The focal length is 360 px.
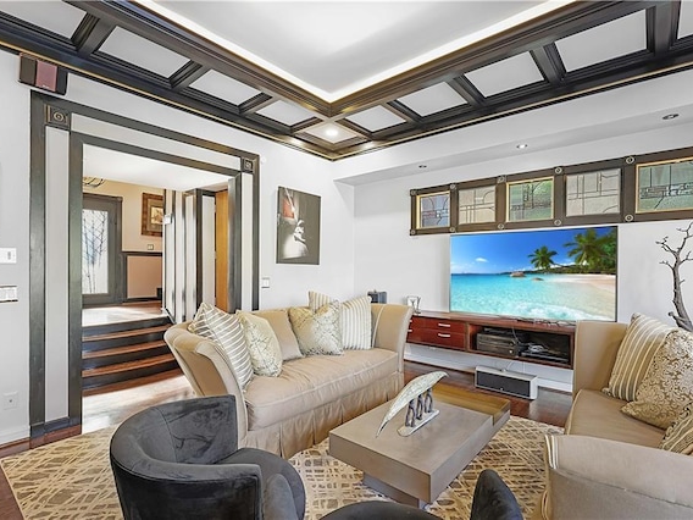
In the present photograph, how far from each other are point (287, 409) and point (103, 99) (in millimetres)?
2865

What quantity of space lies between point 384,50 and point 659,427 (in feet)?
9.54

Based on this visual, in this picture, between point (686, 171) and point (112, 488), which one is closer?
point (112, 488)

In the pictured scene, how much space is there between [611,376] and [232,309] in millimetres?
3379

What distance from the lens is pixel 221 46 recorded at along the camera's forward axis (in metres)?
2.71

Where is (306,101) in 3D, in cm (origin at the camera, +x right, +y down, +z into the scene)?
(-37, -148, 342)

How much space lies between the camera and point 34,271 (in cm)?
269

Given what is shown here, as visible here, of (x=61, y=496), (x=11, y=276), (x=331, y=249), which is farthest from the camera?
(x=331, y=249)

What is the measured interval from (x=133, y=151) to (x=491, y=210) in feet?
12.1

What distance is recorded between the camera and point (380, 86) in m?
3.20

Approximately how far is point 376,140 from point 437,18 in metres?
2.14

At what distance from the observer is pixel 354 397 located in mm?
3046

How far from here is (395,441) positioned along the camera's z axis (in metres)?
1.93

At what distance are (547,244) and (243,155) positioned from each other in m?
3.38

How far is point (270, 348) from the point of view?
2759mm

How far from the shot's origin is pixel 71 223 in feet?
9.42

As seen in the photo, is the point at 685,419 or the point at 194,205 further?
the point at 194,205

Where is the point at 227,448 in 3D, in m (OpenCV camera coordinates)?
(-0.56, 0.88, 1.71)

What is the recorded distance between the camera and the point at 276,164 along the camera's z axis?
4398 millimetres

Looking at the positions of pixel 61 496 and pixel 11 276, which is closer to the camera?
pixel 61 496

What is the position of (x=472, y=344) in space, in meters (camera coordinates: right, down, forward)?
(1.38, 0.93, 3.95)

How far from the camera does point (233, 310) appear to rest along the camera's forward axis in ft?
13.0

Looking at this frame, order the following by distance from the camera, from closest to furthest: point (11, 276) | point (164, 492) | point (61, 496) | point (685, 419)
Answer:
point (164, 492)
point (685, 419)
point (61, 496)
point (11, 276)
